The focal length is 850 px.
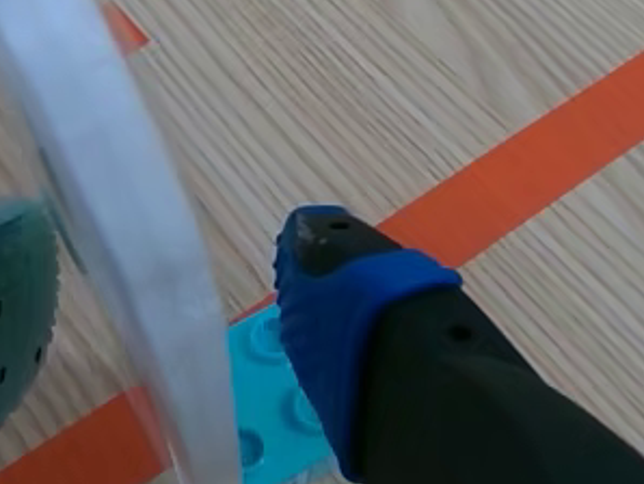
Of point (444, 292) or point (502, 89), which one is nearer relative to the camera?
point (444, 292)

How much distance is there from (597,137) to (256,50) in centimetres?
9.1

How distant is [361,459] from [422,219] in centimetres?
10.6

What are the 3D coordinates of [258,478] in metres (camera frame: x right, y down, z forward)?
(-0.013, 0.048, 0.174)

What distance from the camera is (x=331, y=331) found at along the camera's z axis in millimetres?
101

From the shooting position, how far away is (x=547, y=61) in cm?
22.8

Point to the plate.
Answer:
[81, 173]

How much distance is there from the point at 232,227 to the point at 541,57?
95mm

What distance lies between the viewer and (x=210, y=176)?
21.0 cm

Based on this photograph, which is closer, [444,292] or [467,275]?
[444,292]

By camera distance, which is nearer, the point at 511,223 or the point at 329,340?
the point at 329,340

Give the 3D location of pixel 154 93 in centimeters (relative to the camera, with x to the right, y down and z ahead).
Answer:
(-4.5, -3.9, 22.2)

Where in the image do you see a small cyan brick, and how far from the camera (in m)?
(273, 441), 0.177 m

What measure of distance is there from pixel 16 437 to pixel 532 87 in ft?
0.500

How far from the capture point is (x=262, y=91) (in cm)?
22.2

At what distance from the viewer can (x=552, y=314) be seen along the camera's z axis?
0.194 m

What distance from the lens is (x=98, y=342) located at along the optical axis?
18.9 centimetres

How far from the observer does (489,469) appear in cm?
7.4

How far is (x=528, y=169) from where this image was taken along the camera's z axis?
212mm
